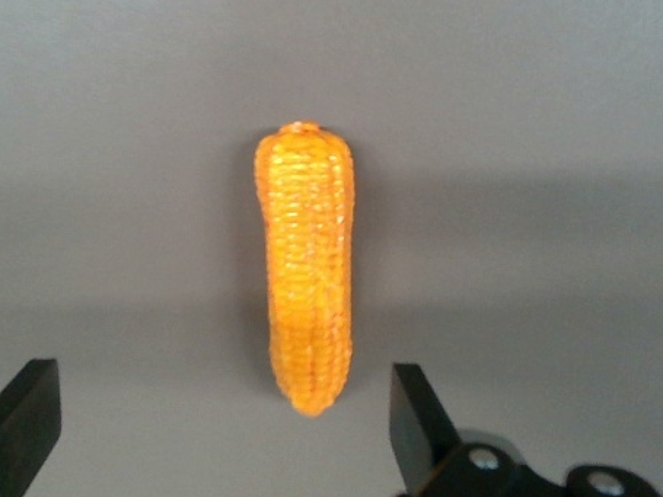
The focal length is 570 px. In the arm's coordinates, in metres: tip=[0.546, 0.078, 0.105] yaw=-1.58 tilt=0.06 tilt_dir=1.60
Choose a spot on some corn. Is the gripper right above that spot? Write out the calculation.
Corn: pixel (303, 168)
Going straight down, the gripper lands at: (257, 265)
Offset right in the image ~ 0.023 m
Offset up in the image ~ 0.052 m
Image right, in the arm's axes = (cos(yaw), sin(yaw)) = (cos(-1.58), sin(-1.58)) = (-0.009, -1.000)
Image up, in the arm's axes = (-sin(yaw), cos(yaw)) = (1.000, -0.009)
Move = offset right * image right + offset up * image up = 0.023 * (-0.009, -1.000) + 0.052 * (1.000, -0.009) = (0.052, -0.023) m
New position = tip + move = (0.546, 0.078) + (0.052, -0.023) = (0.598, 0.055) m
Distance to move = sqrt(0.052**2 + (-0.023)**2) = 0.057 m
Lined up (within 0.02 m)? 0.057 >= 0.02, so no
